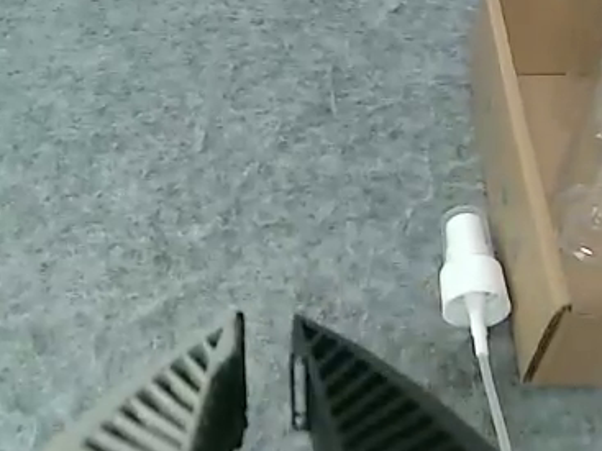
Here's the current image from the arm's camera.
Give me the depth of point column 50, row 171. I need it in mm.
324 mm or so.
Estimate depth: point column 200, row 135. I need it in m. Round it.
I'd say 0.33 m.
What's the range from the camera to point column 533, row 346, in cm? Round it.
Point column 533, row 346 sits about 23 cm away.
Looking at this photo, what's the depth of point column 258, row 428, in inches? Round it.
It's 10 in away.
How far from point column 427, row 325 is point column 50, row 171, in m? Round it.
Roughly 0.18 m.
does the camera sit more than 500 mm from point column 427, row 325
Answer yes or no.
no
